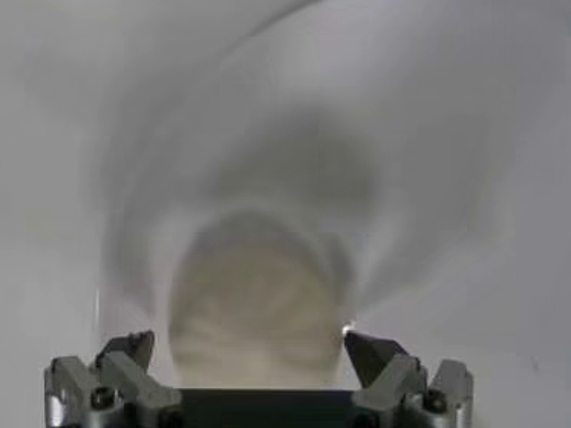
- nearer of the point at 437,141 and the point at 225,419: the point at 225,419
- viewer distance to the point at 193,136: 227 mm
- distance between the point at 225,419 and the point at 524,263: 172 mm
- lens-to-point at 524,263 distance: 256 mm
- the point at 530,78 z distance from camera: 245 mm
